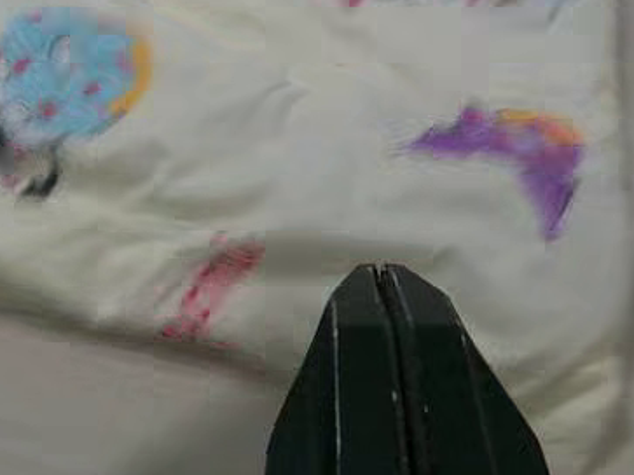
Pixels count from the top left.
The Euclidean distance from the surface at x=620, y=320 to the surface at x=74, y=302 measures 12.8 inches.
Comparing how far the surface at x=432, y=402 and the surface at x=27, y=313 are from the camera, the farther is the surface at x=27, y=313.
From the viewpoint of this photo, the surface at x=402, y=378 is 3.2 inches away.
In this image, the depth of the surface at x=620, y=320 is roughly 16.5 inches.
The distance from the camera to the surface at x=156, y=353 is 17.8 inches.
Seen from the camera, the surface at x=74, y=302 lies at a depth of 17.3 inches.
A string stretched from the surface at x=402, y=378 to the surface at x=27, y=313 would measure 17.0 inches.
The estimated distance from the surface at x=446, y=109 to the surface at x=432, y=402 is 16.7 inches.
